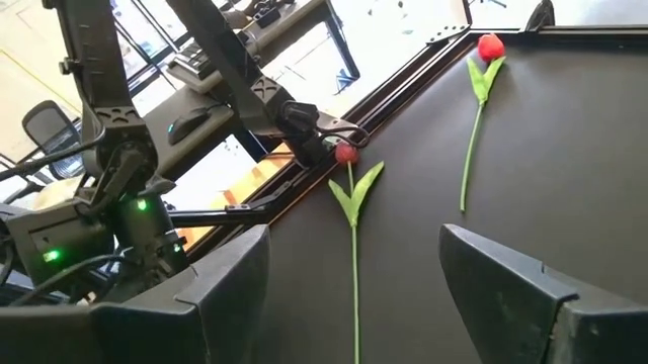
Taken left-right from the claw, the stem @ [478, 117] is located 20 centimetres right.
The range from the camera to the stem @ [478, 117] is 47 centimetres.
